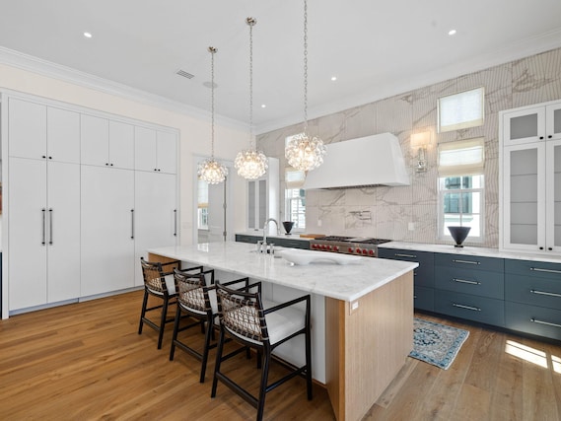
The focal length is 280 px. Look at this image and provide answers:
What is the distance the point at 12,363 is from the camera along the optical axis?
248 centimetres

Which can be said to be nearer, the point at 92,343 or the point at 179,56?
the point at 92,343

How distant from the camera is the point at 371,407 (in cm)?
188

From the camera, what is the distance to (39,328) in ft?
10.4

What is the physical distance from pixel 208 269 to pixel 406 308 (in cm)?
208

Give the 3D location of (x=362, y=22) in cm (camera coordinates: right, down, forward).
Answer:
(84, -193, 284)

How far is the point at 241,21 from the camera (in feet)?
9.37

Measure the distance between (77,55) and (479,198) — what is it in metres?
5.39

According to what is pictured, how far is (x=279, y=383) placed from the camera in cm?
177

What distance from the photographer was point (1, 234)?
3.46 metres

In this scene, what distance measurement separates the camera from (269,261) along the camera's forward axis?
8.42 ft

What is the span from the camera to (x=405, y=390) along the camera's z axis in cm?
205

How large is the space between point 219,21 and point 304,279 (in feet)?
8.89

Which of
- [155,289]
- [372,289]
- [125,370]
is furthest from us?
[155,289]

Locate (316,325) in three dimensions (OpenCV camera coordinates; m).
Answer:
(0.27, 0.85, 2.04)

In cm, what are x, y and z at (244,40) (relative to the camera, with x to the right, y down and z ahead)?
(-42, -194, 319)

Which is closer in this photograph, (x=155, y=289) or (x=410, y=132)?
(x=155, y=289)

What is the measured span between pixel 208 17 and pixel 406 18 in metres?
1.99

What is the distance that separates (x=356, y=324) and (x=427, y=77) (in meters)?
3.73

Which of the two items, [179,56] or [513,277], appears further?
[179,56]

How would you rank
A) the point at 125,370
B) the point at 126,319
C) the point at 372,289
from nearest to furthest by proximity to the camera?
the point at 372,289 < the point at 125,370 < the point at 126,319

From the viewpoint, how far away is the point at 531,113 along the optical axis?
2950 millimetres

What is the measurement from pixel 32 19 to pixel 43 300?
3.30m
